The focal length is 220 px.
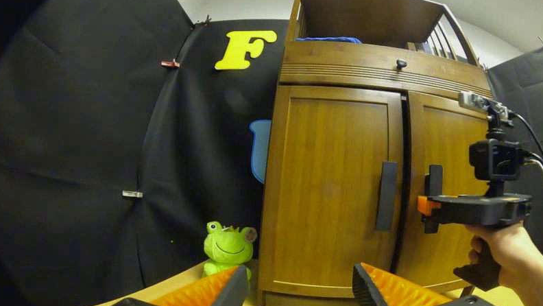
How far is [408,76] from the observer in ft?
1.362

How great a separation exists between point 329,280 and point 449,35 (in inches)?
41.00

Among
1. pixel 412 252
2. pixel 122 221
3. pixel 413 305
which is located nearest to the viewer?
pixel 413 305

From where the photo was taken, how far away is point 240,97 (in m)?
0.984

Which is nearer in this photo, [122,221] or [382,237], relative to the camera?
[382,237]

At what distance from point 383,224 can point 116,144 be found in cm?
91.6

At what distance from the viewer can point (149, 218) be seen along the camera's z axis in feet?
2.863

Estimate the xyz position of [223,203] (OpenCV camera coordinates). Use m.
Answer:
(-0.216, 0.250, 0.936)

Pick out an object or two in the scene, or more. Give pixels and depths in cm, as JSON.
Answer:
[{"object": "shoe cabinet", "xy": [341, 189], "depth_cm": 41.7}, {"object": "small black knob", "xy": [401, 62], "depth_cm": 40.7}, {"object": "green frog toy", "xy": [227, 248], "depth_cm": 52.7}]

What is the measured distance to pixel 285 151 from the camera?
451mm

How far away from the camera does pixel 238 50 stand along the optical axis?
1026 millimetres

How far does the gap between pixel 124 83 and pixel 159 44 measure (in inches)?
11.88

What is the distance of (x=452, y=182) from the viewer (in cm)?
35.3

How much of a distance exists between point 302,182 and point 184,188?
0.692 m

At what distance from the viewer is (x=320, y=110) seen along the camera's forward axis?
0.451 m

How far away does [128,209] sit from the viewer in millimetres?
775

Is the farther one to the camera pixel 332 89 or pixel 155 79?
pixel 155 79

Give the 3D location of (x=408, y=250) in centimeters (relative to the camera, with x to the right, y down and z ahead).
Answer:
(28.1, 22.9, 34.8)
